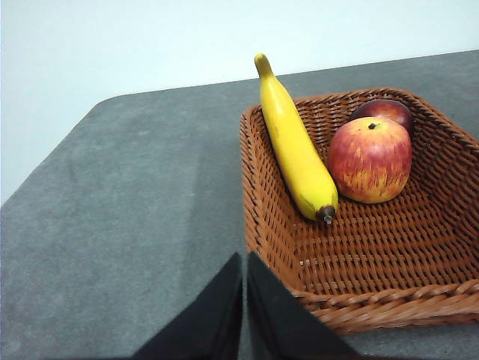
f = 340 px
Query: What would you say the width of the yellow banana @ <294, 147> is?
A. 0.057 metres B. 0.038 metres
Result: B
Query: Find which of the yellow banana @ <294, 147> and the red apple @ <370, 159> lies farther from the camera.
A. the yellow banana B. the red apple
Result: A
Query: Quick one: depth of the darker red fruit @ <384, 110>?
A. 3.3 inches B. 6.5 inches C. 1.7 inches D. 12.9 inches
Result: D
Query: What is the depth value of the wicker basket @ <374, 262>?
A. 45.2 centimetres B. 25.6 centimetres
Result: B
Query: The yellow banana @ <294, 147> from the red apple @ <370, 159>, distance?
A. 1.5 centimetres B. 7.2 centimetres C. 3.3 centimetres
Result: B
